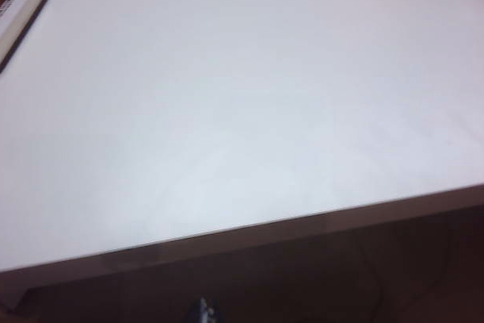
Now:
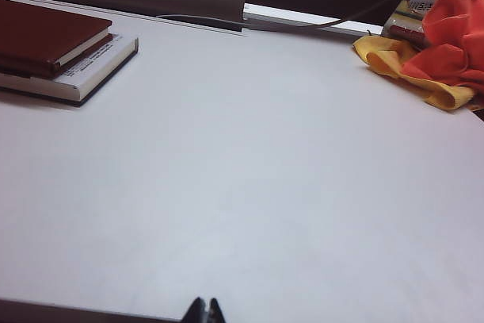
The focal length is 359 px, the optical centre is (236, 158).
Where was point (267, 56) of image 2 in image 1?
out of view
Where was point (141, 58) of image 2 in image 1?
[53, 3]
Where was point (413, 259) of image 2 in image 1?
[373, 118]
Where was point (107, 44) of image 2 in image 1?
[8, 0]
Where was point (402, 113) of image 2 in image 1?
out of view
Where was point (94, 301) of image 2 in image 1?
[61, 253]
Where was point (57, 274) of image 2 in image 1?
[17, 240]
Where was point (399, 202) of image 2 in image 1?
[352, 68]
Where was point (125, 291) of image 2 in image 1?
[90, 234]
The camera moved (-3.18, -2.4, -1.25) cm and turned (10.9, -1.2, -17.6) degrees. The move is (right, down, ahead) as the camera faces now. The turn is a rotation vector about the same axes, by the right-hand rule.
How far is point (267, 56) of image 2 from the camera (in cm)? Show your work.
In image 1: out of view, so can't triangulate
Depth by eye ≈ 58.2 cm
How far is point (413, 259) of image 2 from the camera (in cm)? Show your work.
In image 1: (373, 118)
Lens distortion: small
Corrected for the turn = (373, 118) rotated by (-10.9, 1.2, 17.6) degrees = (378, 231)
Parallax in x = 378 − 413 = -35 px
Pixels from centre = 378 − 236 = 142 px
Depth = (focal length × move right − pixels from centre × move ahead) / parallax = (359 × (-3.18) − 142 × (-1.25)) / (-35) = (-1141.62 − (-177.5)) / (-35) = -964.12 / (-35) = 27.5 cm
